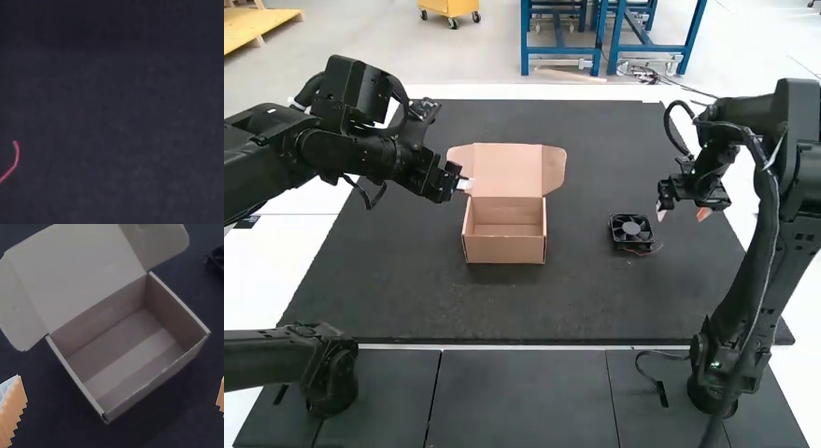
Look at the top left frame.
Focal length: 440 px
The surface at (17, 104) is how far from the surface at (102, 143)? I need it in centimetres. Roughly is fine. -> 4 cm
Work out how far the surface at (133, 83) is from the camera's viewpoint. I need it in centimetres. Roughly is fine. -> The depth is 19 cm.
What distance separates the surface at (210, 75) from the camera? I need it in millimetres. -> 187 mm or so.
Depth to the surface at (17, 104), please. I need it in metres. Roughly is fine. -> It's 0.19 m away.
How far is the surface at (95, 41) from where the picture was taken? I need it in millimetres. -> Approximately 180 mm.
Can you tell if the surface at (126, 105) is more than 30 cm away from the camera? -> No.
